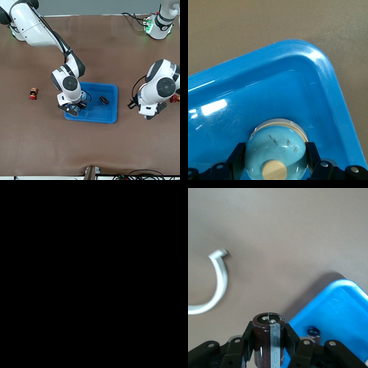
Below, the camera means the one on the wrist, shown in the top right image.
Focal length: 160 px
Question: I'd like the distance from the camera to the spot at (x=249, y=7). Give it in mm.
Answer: 164 mm

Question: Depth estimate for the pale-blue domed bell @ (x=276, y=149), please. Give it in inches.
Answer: 5.0 in

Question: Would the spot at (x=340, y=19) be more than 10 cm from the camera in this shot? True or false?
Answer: True

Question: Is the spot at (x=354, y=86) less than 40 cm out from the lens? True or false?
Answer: True

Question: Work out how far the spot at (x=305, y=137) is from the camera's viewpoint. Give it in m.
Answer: 0.151 m

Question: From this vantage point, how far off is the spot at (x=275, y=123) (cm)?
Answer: 14.9 cm

